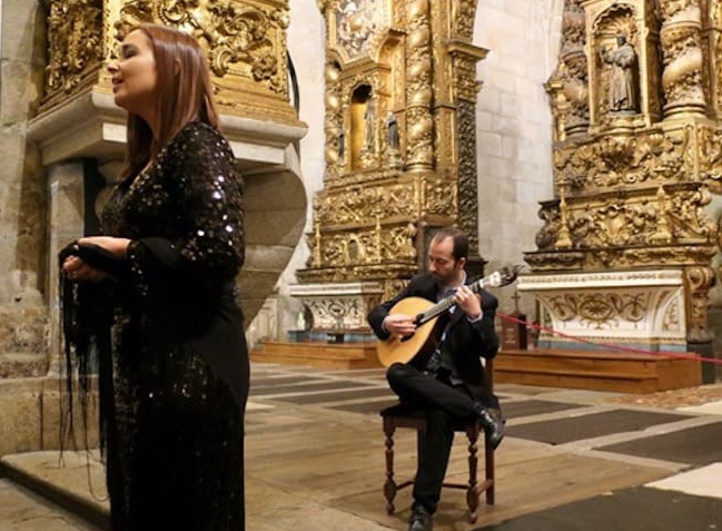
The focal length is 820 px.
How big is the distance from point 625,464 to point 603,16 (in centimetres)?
778

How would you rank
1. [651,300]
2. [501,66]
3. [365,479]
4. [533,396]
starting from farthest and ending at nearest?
[501,66], [651,300], [533,396], [365,479]

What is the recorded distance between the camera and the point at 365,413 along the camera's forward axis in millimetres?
6515

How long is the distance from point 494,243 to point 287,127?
42.1 feet

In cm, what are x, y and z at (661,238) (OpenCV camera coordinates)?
(343, -31, 946)

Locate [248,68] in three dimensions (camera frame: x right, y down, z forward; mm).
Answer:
(-627, -1099, 4572)

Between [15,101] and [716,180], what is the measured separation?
7913 millimetres

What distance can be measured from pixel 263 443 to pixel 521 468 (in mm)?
1632

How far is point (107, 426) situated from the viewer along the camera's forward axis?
201cm

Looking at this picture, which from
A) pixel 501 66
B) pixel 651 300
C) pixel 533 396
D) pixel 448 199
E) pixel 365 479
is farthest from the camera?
pixel 501 66

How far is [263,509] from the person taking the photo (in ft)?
11.2

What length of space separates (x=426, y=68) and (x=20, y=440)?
11.3 meters

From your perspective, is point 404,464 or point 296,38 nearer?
point 404,464

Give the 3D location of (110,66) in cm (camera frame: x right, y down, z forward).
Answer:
(-57, -45, 186)

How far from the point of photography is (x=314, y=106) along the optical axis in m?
15.8

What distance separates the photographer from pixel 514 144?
17638 millimetres

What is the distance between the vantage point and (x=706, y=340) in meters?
8.93

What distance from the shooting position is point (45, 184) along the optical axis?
15.7 feet

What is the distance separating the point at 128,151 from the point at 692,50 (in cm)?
938

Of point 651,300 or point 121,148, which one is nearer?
point 121,148

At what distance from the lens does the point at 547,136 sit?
60.3 ft

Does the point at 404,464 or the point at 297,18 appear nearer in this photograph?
the point at 404,464

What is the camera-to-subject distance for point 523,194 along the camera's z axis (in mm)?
17715
